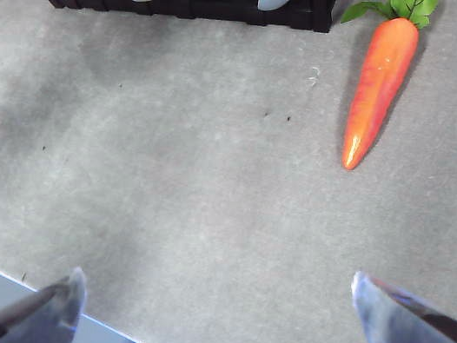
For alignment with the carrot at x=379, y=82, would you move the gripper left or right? right
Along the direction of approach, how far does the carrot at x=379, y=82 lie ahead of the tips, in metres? 0.24
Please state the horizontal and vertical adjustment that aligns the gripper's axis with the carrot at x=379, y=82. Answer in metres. right 0.14, up 0.05
